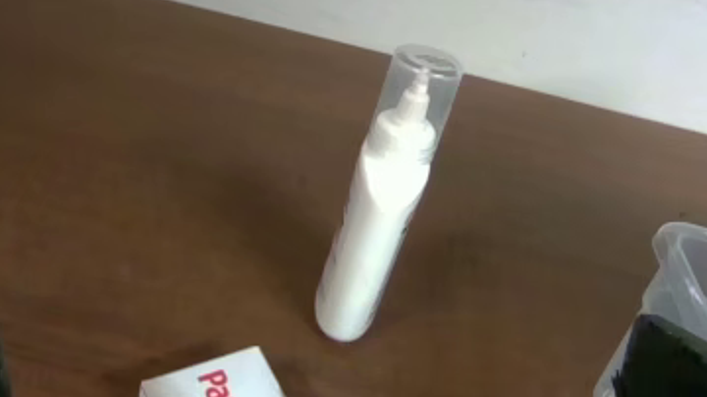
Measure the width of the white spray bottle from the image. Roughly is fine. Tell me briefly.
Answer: To grasp the white spray bottle, the gripper must open about 0.03 m.
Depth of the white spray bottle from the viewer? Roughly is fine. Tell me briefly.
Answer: The camera is separated from the white spray bottle by 0.26 m.
